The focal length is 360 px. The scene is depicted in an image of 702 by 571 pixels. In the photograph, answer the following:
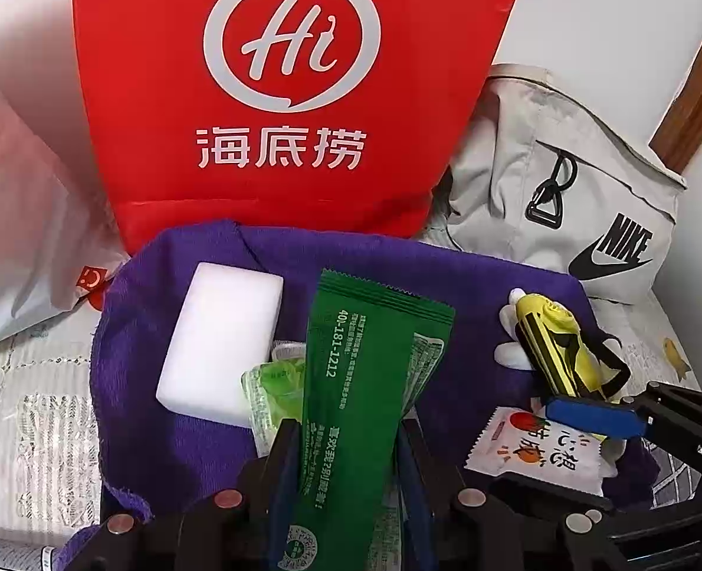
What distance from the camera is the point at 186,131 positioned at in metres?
0.173

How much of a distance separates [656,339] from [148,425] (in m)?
0.514

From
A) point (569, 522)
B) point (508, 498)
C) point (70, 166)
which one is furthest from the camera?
point (70, 166)

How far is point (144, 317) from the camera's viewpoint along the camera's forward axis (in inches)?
6.64

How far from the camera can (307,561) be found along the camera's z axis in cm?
8.7

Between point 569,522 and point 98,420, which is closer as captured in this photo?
point 569,522

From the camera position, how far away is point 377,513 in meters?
0.096

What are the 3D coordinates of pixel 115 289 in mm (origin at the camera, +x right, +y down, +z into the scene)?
(-123, -2, 161)

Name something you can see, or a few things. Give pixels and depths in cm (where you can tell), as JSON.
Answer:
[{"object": "white foam block", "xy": [223, 341], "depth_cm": 16.7}, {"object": "yellow pouch", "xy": [561, 347]}, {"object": "red bag", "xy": [289, 81], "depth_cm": 16.4}, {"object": "long green sachet", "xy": [359, 375], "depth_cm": 12.1}, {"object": "white snack packet", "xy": [531, 450], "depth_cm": 14.1}, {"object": "purple towel", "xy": [212, 447], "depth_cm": 16.2}]

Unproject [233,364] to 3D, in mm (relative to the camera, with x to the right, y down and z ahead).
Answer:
(-55, 36, 162)

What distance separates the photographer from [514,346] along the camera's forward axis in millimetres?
233

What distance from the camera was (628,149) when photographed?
246 mm

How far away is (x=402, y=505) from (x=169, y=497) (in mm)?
112

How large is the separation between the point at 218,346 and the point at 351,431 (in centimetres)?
8.6

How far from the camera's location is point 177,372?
0.506 feet

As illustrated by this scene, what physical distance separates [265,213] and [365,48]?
12.1 centimetres

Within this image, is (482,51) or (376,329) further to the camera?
(482,51)

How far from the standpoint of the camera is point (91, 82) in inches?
5.18
